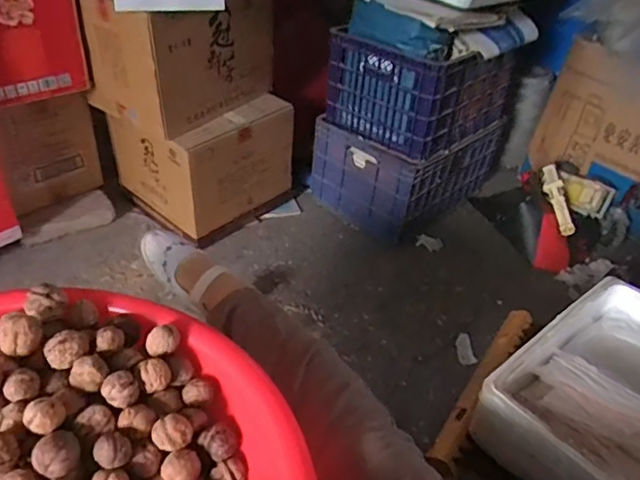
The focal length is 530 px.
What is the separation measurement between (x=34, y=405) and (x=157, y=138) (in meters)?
0.959

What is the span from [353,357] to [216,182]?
1.917ft

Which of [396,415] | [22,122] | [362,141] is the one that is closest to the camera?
[396,415]

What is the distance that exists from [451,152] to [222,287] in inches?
36.00

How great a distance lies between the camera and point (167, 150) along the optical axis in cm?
132.7

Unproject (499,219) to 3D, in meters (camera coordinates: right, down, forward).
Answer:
(0.560, -0.063, 1.659)

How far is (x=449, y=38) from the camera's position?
1372 millimetres

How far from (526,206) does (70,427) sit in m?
1.416

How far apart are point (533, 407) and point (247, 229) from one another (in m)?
1.047

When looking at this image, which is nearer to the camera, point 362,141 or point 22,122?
point 22,122

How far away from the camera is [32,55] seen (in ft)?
4.042

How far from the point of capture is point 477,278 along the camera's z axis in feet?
4.652

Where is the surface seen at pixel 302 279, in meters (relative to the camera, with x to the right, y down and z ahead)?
(-0.047, 0.105, 1.395)

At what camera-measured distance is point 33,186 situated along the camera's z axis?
1.418 meters

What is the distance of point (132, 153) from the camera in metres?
1.460

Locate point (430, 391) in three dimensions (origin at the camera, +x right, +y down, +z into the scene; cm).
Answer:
(24.4, 33.4, 116.6)

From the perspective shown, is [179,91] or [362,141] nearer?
[179,91]

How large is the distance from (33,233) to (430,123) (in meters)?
1.094

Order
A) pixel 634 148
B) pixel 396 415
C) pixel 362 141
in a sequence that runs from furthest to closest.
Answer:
pixel 634 148
pixel 362 141
pixel 396 415

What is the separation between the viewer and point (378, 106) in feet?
4.772

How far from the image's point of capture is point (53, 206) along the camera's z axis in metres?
1.480

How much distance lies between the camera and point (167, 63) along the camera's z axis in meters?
1.213

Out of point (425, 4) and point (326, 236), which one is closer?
point (425, 4)
